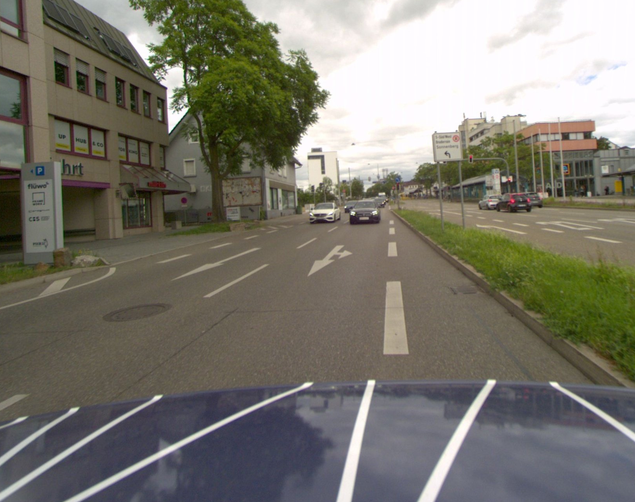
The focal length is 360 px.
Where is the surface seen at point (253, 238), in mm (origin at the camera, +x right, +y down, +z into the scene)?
(-2889, -690, 17646)

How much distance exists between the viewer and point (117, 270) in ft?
35.3

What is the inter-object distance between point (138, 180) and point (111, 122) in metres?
3.54

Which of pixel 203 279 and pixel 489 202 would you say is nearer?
pixel 203 279

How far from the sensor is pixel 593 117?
64430 mm

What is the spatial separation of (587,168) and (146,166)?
73358 mm

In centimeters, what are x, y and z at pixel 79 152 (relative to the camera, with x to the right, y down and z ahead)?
(-1188, -514, 1975)

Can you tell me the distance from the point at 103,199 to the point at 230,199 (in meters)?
13.0

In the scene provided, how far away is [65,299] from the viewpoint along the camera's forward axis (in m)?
7.82

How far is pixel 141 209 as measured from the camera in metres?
24.8

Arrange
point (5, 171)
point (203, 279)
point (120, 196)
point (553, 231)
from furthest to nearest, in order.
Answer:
point (120, 196) → point (5, 171) → point (553, 231) → point (203, 279)

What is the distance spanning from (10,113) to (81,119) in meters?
6.04

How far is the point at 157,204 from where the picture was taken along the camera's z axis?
83.0ft

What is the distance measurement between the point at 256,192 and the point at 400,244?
2412 centimetres

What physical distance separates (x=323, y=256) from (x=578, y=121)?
81152 mm

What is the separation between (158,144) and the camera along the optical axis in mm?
25207

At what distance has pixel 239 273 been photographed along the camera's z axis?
30.2 ft

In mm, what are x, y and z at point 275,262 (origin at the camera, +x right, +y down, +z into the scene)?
(-1087, 264, 10508)

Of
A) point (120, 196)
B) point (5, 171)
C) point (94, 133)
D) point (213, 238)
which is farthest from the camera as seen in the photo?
point (120, 196)

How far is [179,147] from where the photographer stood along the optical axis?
34138 mm

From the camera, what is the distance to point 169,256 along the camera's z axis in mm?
12985

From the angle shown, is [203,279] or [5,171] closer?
[203,279]
